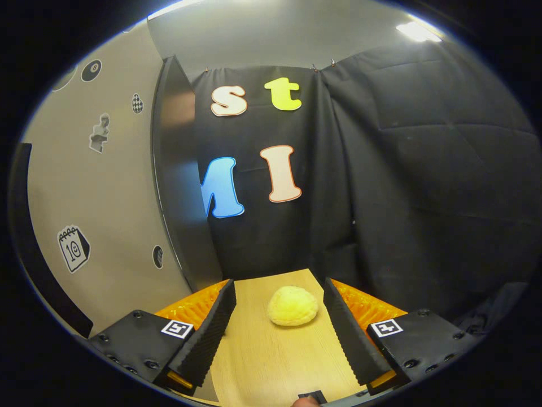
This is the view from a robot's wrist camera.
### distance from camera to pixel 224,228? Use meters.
0.808

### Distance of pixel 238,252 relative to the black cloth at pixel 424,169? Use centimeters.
91.5

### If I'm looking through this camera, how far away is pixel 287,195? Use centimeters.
85.7

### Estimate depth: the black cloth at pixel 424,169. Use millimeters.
499

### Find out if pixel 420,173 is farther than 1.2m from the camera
no

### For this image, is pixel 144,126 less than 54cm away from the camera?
yes

